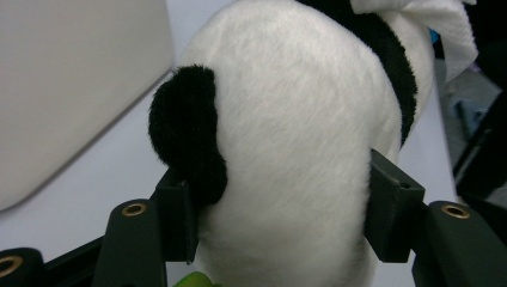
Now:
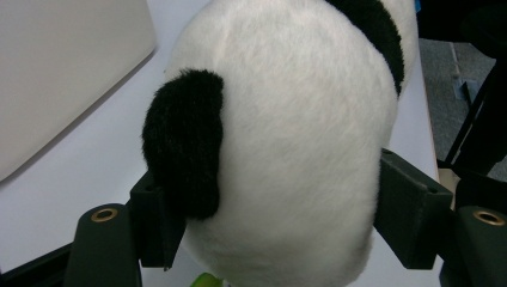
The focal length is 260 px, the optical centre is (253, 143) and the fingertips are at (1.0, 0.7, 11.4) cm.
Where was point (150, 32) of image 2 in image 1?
[168, 52]
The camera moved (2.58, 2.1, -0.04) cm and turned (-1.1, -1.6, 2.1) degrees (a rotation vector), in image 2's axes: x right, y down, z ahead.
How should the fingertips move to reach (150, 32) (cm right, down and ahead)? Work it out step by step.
Same point in image 1: (168, 52)
Lens distortion: small
Corrected for the turn = (168, 52) rotated by (1.1, 1.6, -2.1) degrees = (172, 50)
Shift in x = 172 - 150 = 22 px
Pixels from centre = 172 - 253 = -81 px
Depth = (focal length * move right - pixels from centre * move ahead) / shift = (260 * 2.58 - (-81) * (-0.04)) / 22 = (670.8 - 3.24) / 22 = 667.56 / 22 = 30.3 cm
Right of the camera: about -12.2 cm
Down from the camera: about -13.0 cm
Offset = (right, down, depth) - fingertips = (-12.2, -13.0, 30.3) - (1.0, 0.7, 11.4) = (-13.2, -13.7, 18.9) cm
Between the fingers? no
